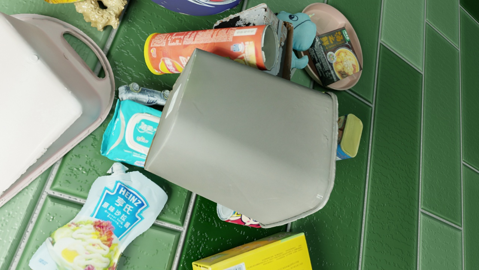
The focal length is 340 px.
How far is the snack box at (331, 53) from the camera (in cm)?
81.7
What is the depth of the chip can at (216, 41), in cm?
55.8
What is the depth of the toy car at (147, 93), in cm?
57.6
